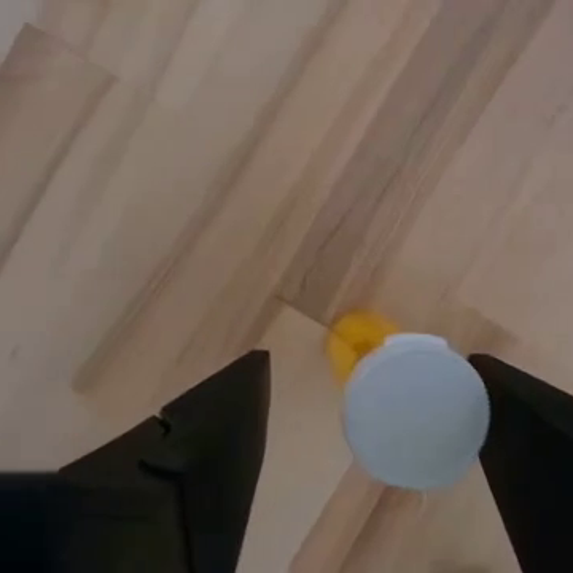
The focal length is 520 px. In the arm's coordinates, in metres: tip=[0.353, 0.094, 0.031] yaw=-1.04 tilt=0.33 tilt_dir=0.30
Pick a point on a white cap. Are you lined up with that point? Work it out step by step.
White cap: pixel (416, 398)
Spot straight below the gripper: (377, 382)
Error right in the image ≈ 0.003 m
Error up in the image ≈ 0.001 m
Image right, in the arm's axes = (cos(yaw), sin(yaw)) = (cos(-1.04), sin(-1.04)) = (0.506, -0.862)
Image up, in the arm's axes = (-sin(yaw), cos(yaw)) = (0.862, 0.506)
Move = error right × image right + error up × image up = 0.003 × (0.506, -0.862) + 0.001 × (0.862, 0.506) = (0.002, -0.002) m
Goal = tip + move = (0.353, 0.094) + (0.002, -0.002) = (0.355, 0.092) m
Length of the move = √(0.002² + (-0.002)²) = 0.003 m
Lined up (within 0.02 m)? 0.003 < 0.02, so yes
